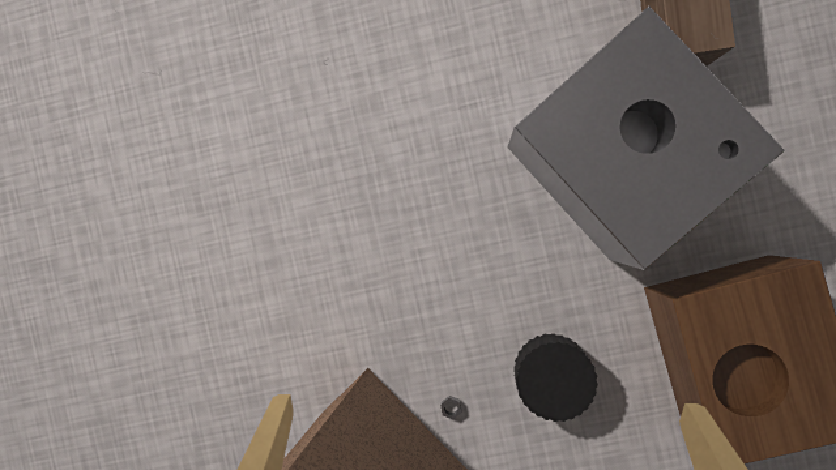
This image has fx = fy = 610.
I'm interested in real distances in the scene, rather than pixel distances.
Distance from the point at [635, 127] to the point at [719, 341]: 0.10 metres
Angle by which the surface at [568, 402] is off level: 0 degrees
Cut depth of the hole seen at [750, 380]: 0.01 metres
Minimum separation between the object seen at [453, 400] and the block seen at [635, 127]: 0.10 metres
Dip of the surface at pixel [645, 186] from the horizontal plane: 0 degrees
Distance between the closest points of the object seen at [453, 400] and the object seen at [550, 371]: 0.03 metres
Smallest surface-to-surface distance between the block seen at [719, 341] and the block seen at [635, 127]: 0.02 metres
